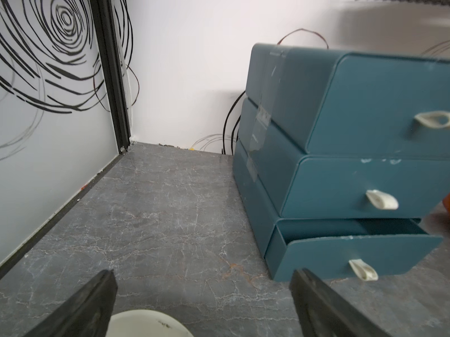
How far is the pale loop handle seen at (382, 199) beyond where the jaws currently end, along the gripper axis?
Something like 88 millimeters.
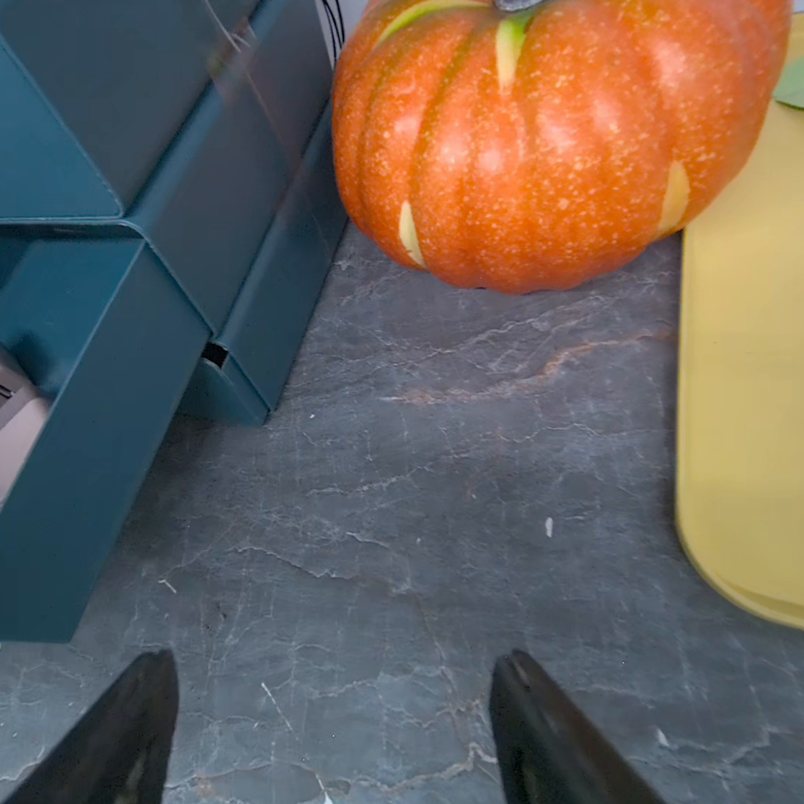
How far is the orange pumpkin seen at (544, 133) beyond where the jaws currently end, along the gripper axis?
Something like 168 millimeters.
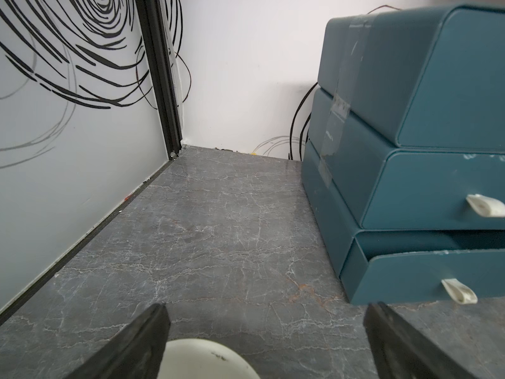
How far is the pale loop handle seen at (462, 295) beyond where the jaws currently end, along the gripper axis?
Something like 66 millimeters.
